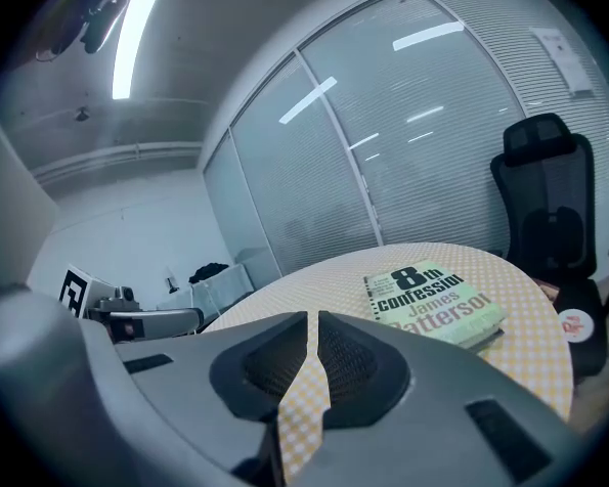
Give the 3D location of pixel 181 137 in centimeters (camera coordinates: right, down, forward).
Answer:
(-205.5, -171.3, 186.4)

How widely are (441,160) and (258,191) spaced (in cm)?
147.1

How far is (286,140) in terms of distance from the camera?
3.566ft

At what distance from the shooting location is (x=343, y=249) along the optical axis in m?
1.114

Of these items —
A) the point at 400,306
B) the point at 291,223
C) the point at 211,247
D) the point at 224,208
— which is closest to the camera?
the point at 400,306

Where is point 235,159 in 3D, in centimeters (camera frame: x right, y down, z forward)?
(-77.7, -93.6, 152.6)

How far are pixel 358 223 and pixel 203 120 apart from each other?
268.3cm

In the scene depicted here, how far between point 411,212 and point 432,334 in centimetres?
81.8

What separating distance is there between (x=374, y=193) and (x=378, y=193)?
26 millimetres

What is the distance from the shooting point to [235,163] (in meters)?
1.546

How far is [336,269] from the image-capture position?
68.5cm

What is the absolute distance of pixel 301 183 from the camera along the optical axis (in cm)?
114.2

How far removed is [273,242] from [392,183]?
3.911 feet

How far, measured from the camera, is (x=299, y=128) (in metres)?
0.985

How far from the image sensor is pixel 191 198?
2114mm

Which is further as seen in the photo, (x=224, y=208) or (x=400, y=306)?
(x=224, y=208)

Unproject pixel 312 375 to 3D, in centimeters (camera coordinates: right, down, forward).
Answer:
(1.1, 22.5, 21.8)

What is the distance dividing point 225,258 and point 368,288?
2.463 meters

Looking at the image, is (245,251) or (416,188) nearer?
(416,188)

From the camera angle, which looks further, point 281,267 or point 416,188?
point 281,267

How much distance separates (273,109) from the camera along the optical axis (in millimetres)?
1046

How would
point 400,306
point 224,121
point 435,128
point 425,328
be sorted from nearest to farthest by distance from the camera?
1. point 425,328
2. point 400,306
3. point 435,128
4. point 224,121

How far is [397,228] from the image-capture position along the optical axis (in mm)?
837
